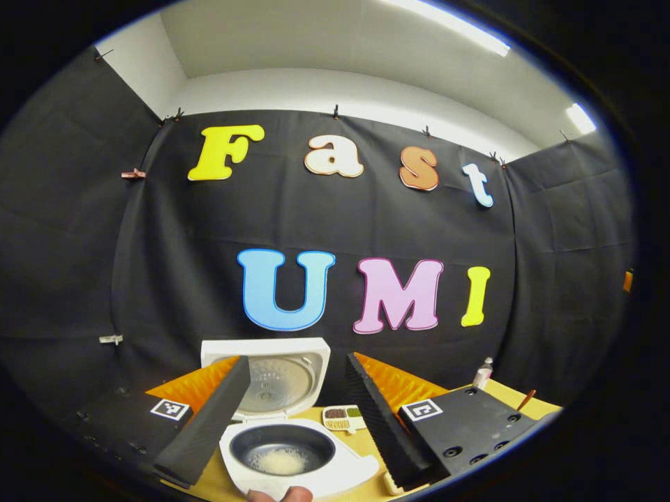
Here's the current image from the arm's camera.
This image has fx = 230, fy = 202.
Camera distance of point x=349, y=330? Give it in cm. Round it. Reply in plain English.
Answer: The depth of point x=349, y=330 is 72 centimetres.
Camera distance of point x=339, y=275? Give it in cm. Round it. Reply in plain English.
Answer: The depth of point x=339, y=275 is 76 centimetres.
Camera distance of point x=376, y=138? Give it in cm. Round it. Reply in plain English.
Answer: The depth of point x=376, y=138 is 92 centimetres.
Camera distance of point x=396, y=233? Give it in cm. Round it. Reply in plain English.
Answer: The depth of point x=396, y=233 is 81 centimetres.
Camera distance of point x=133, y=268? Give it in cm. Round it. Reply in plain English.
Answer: The depth of point x=133, y=268 is 57 centimetres.
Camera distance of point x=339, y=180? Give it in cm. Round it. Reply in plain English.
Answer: The depth of point x=339, y=180 is 85 centimetres.
